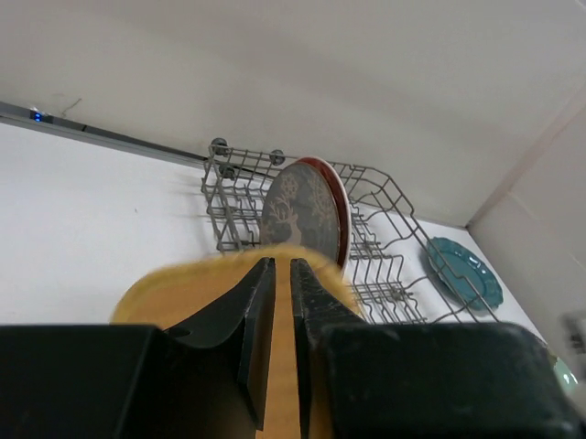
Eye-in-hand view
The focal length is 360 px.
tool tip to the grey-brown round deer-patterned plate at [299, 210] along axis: 24.9 cm
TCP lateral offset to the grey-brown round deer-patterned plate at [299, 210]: right by 1.3 cm
